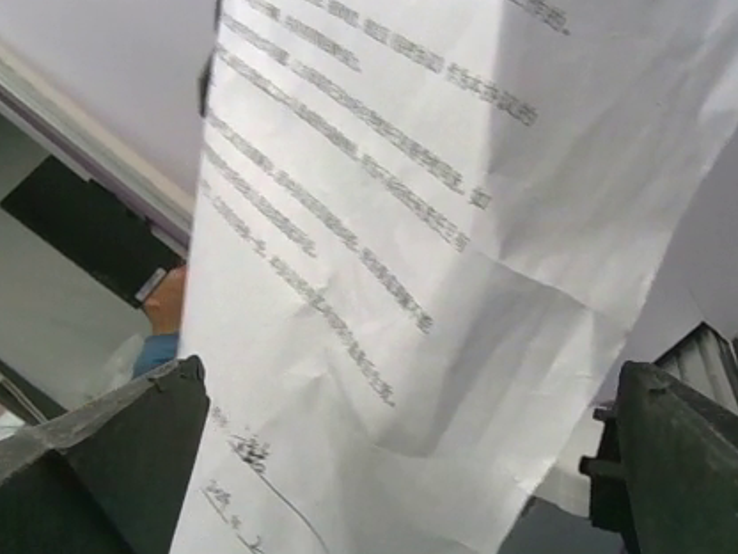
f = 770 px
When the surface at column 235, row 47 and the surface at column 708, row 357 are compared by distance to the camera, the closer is the surface at column 235, row 47.
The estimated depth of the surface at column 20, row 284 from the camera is 339 cm.
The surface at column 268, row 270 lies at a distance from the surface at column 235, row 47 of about 7 cm.
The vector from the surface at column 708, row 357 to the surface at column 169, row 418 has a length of 74 cm.
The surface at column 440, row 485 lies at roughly 15 cm from the camera.
